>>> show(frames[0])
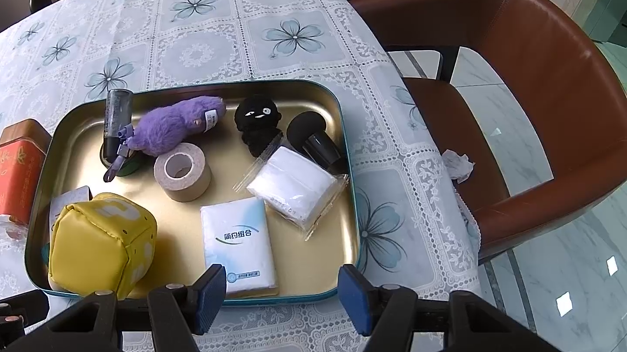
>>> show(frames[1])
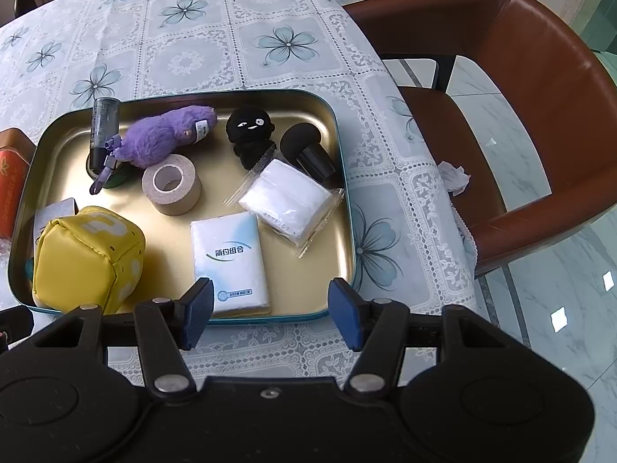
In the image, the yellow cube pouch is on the left.
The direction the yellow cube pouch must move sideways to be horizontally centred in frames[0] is right.
